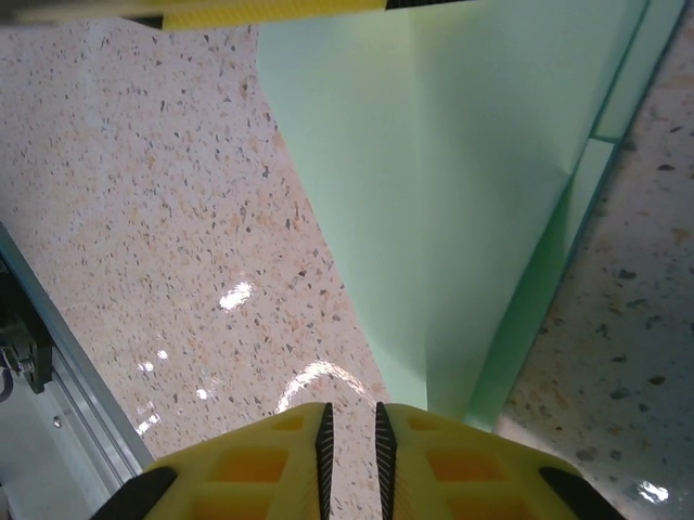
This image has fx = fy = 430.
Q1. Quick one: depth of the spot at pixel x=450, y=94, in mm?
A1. The distance from the camera to the spot at pixel x=450, y=94 is 86mm.

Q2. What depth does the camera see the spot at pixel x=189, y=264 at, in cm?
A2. The estimated depth of the spot at pixel x=189, y=264 from the camera is 16.8cm.

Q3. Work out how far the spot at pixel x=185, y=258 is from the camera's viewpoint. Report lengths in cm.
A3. Along the camera's viewing axis, the spot at pixel x=185, y=258 is 16.9cm out.

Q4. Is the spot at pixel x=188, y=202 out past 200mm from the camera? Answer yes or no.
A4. No

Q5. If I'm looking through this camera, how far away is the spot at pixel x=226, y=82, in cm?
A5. Looking through the camera, the spot at pixel x=226, y=82 is about 13.1cm away.

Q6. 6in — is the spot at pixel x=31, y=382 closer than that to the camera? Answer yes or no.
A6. No

